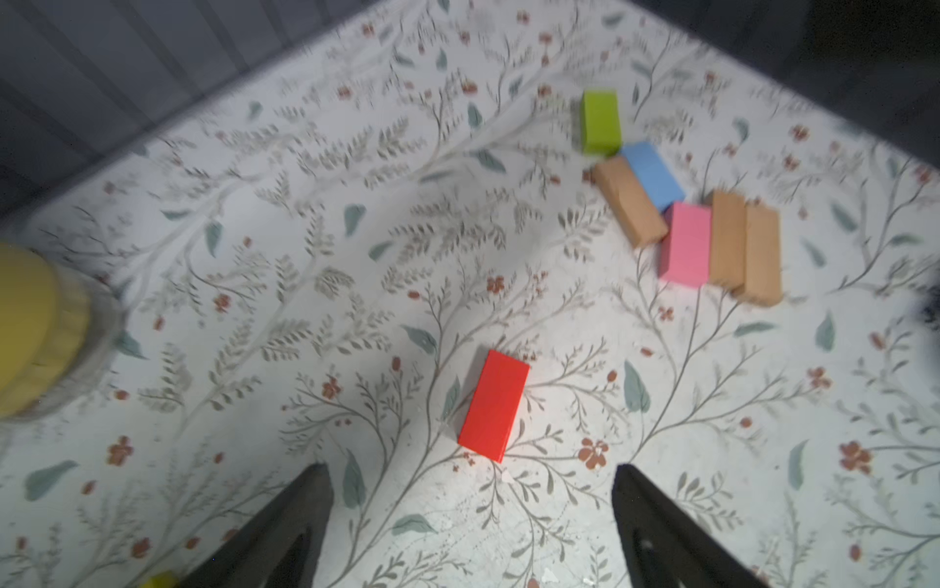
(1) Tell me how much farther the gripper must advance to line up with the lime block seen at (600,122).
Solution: 26.2 centimeters along the approach axis.
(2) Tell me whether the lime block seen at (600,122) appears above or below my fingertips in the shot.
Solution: In the shot, the lime block seen at (600,122) is above the fingertips.
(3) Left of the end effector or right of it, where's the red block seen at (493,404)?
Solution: I'm going with right.
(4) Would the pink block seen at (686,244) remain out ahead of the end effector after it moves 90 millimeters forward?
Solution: yes
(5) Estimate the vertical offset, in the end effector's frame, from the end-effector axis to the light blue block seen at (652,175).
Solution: The gripper's vertical error to the light blue block seen at (652,175), expressed in its own frame, is 4.6 centimeters up.
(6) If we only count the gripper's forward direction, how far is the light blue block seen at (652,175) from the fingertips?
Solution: It's 22.0 centimeters.
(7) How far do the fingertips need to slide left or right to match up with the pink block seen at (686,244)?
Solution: My estimate is 16.3 centimeters to the right.
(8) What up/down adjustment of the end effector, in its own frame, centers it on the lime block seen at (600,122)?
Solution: For the arm to point straight at the lime block seen at (600,122), its up/down shift in the gripper's frame is 8.2 centimeters up.
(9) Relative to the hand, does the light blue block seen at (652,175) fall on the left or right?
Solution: For the light blue block seen at (652,175), it's right.
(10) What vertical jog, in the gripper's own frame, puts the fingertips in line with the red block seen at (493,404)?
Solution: For the arm to point straight at the red block seen at (493,404), its up/down shift in gripper coordinates is 6.8 centimeters down.
